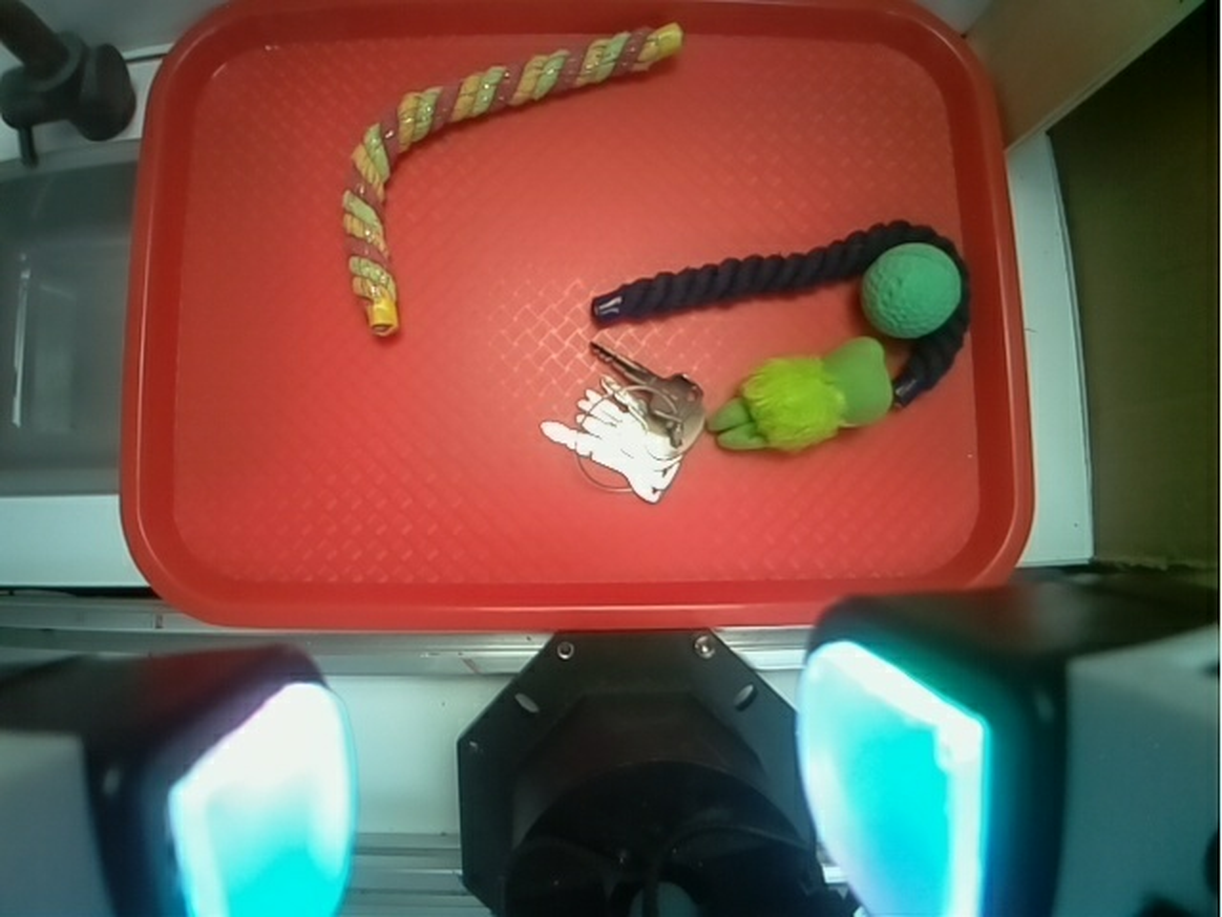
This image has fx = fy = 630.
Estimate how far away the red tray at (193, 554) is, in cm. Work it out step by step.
Real size ~ 40.6 cm
Edge pixels: (128, 315), (1018, 315)
Size in pixels = 1018 - 128 = 890 px
Distance from the camera = focal length * real size / size in pixels = 630 * 40.6 / 890 = 28.7 cm
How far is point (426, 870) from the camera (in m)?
0.276
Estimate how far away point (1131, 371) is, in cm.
27.2
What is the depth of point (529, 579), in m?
0.282
